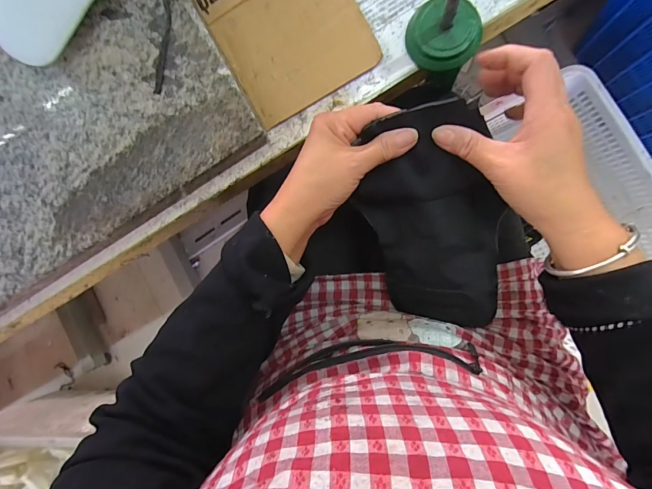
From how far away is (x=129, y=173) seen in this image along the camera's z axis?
0.330 metres

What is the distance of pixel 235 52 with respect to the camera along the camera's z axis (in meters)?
0.332

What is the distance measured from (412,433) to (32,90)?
46.6cm

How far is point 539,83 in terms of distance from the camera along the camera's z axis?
247 mm

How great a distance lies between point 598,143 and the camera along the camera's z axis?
2.609 feet

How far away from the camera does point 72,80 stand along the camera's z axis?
0.339m

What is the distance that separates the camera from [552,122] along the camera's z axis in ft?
0.798

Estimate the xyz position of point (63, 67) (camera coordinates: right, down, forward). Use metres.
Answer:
(-0.266, -0.179, 0.341)

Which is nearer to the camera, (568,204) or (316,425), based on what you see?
(316,425)

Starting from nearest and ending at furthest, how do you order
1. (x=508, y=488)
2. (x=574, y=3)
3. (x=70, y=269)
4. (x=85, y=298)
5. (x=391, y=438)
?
1. (x=508, y=488)
2. (x=391, y=438)
3. (x=70, y=269)
4. (x=574, y=3)
5. (x=85, y=298)

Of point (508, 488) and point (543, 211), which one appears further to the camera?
point (543, 211)

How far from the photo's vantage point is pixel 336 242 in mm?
453

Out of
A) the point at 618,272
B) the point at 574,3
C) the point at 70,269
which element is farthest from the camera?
the point at 574,3

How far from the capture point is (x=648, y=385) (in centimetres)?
24.3

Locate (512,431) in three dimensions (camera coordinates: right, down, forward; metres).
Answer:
(0.098, 0.098, 0.183)

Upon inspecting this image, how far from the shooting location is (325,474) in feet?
0.521

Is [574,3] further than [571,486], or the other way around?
[574,3]

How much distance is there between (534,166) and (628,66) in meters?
0.863

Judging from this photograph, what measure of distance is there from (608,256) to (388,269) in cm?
18.3

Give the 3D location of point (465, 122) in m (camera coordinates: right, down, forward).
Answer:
(0.111, -0.098, 0.273)

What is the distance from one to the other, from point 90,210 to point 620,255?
45.3 cm

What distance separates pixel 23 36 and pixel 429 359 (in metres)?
0.462

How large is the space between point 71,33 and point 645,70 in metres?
1.076
